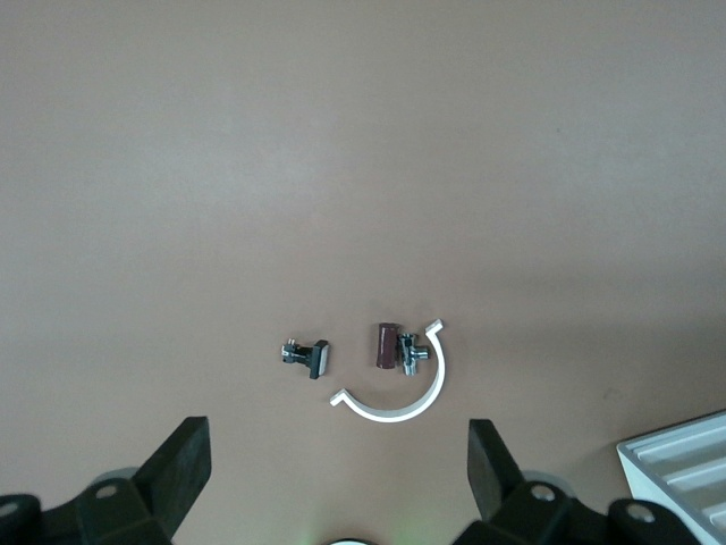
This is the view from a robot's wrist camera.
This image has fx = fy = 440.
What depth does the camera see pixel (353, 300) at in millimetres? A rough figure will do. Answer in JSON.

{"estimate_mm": 634}

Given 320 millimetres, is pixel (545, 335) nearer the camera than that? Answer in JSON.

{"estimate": false}

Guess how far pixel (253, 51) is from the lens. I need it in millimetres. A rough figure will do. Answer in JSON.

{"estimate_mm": 588}

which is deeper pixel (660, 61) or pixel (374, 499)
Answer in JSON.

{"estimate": "pixel (374, 499)"}

